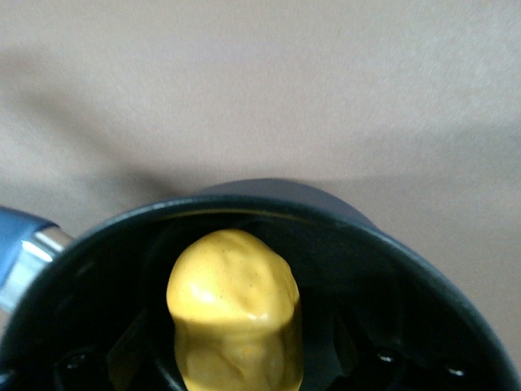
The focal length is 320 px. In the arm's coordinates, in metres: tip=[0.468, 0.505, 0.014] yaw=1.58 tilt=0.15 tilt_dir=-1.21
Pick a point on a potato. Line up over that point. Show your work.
Potato: pixel (233, 301)
Where the gripper would land: (241, 311)
Offset right in the picture ≈ 0.005 m (measured parallel to the ground, though from here the point appears left of the landing spot)
Offset up in the picture ≈ 0.026 m
Picture right, in the arm's axes = (cos(yaw), sin(yaw)) = (cos(1.58), sin(1.58)) = (-0.009, 1.000)
Picture up, in the arm's axes = (-sin(yaw), cos(yaw)) = (-1.000, -0.009)
Move = offset right × picture right + offset up × picture up = 0.005 × (-0.009, 1.000) + 0.026 × (-1.000, -0.009) = (-0.026, 0.005) m
Goal = tip + move = (0.468, 0.505) + (-0.026, 0.005) = (0.442, 0.510) m
Distance to move = √((-0.026)² + 0.005²) = 0.026 m
Lined up before the move (within 0.02 m)? 0.026 ≥ 0.02, so no
